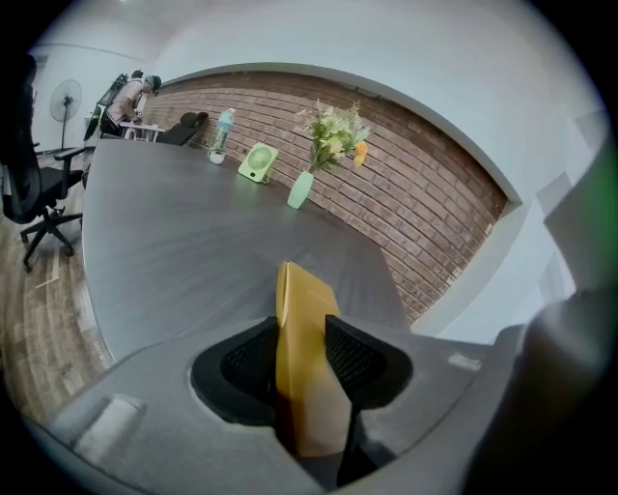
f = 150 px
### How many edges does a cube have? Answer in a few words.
Twelve edges

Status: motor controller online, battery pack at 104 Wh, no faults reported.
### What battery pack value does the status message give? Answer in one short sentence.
The battery pack is at 104 Wh.

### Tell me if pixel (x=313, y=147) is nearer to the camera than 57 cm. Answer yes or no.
yes

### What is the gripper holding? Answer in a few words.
A flat yellow object

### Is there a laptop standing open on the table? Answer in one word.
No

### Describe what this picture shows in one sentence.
A gripper holds a yellow object above a long grey table with a vase of flowers, a small green fan and a bottle near a brick wall, while a person works in the background.

